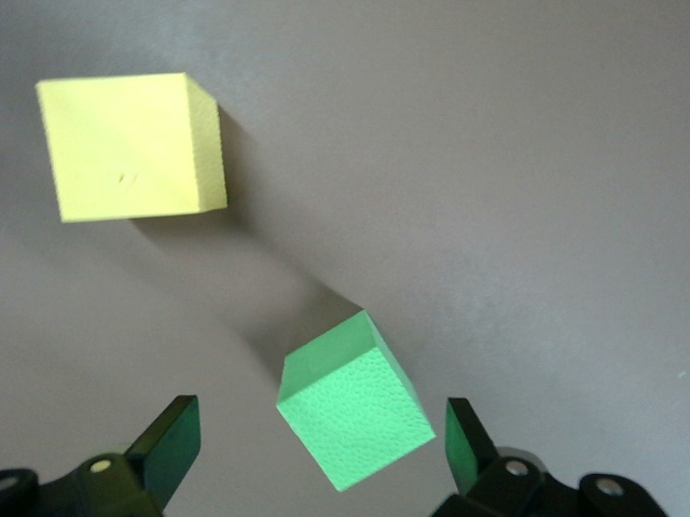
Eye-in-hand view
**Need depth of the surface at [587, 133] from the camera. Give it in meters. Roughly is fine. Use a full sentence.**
From the viewpoint of this photo, the surface at [587, 133] is 0.26 m away.

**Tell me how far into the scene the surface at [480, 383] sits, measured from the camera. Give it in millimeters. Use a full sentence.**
The surface at [480, 383] appears at a camera distance of 281 mm.

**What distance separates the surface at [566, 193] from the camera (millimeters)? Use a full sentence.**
Seen from the camera, the surface at [566, 193] lies at a depth of 261 mm.

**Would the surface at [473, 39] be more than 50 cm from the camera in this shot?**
No

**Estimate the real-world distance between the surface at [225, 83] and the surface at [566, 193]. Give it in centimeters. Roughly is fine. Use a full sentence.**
The straight-line distance between the surface at [225, 83] and the surface at [566, 193] is 22 cm.

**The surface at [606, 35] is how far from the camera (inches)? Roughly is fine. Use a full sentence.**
From the lens, the surface at [606, 35] is about 10 in away.

